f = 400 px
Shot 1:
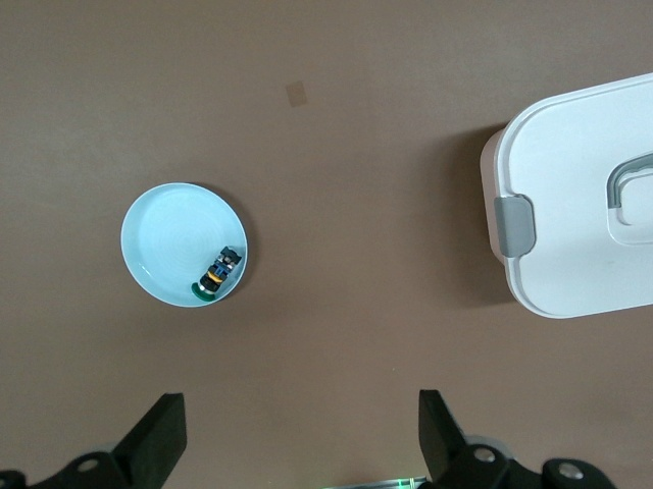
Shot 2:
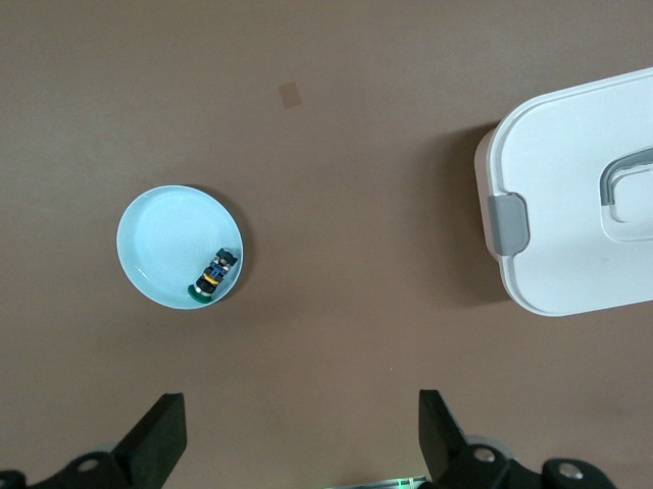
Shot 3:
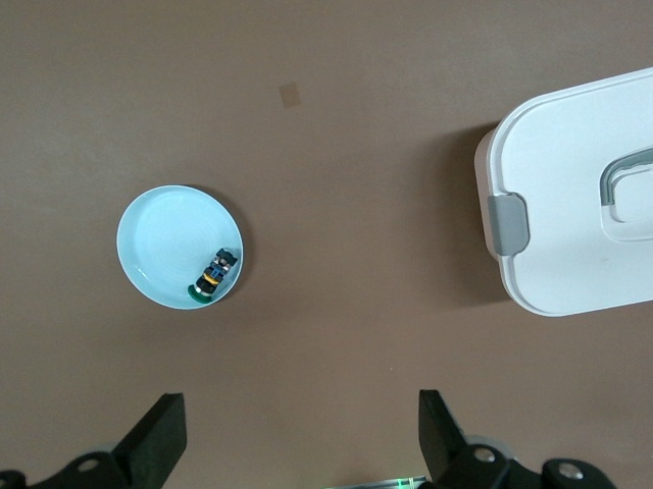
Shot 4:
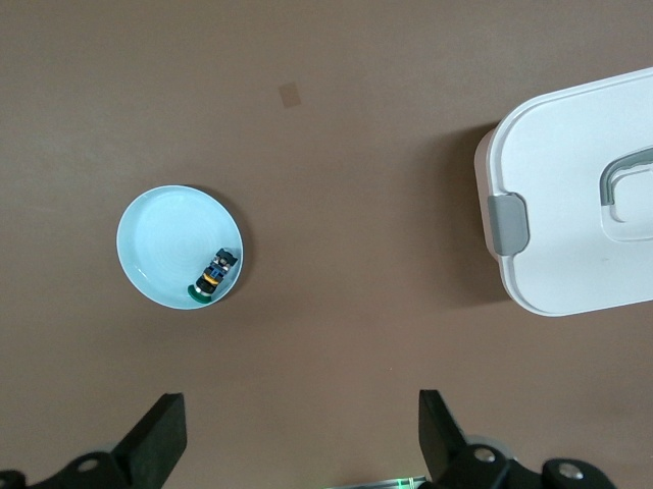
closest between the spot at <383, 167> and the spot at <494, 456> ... The spot at <494, 456>.
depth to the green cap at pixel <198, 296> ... 57 centimeters.
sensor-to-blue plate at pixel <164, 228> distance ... 58 centimeters.
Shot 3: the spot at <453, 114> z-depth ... 53 centimeters.
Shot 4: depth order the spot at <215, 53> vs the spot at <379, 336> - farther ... The spot at <379, 336>.
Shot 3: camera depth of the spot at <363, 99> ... 53 centimeters.
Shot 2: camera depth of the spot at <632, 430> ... 63 centimeters.
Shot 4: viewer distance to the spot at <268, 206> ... 57 centimeters.
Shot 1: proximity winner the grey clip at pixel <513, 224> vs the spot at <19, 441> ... The grey clip at pixel <513, 224>.
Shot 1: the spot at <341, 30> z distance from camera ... 51 centimeters.
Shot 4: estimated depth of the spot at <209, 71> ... 53 centimeters.
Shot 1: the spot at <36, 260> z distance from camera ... 60 centimeters.
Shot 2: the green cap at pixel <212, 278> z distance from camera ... 56 centimeters.
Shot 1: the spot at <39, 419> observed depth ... 67 centimeters.
